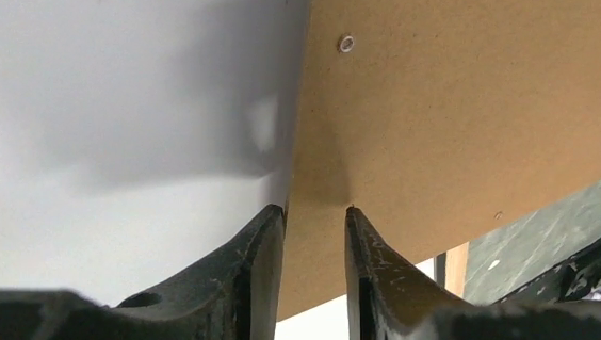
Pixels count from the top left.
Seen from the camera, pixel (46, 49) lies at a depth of 0.112 m.
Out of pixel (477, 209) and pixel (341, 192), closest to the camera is pixel (341, 192).
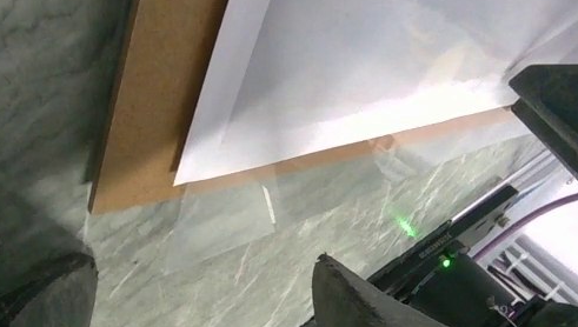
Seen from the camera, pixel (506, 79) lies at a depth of 0.266 m.
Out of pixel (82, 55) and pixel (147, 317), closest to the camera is pixel (82, 55).
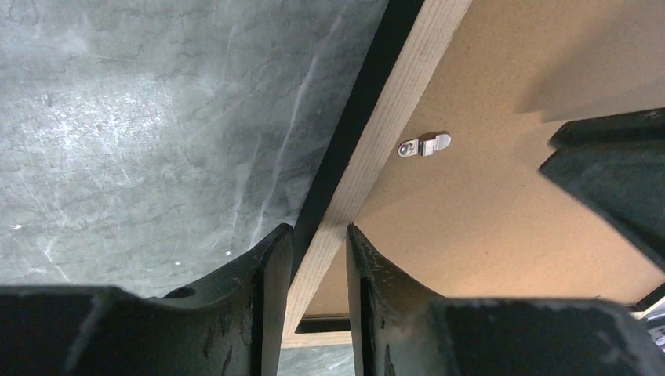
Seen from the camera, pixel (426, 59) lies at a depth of 0.106 m.
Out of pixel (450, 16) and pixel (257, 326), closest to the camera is pixel (257, 326).
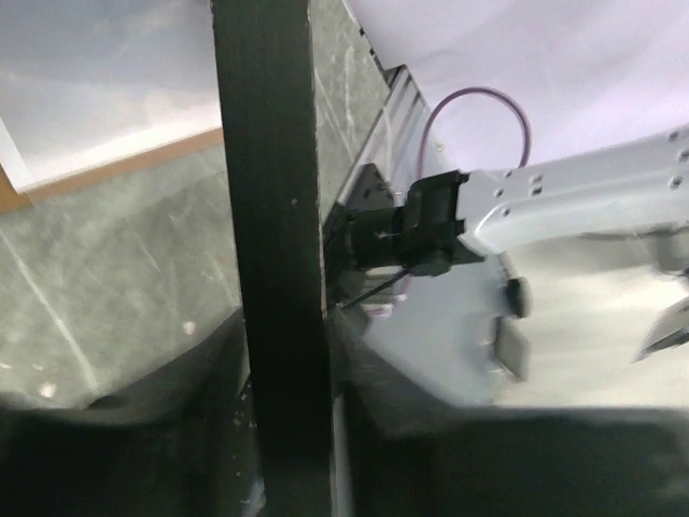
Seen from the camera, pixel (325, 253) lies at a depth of 0.479 m.
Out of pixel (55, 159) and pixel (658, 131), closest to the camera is pixel (55, 159).
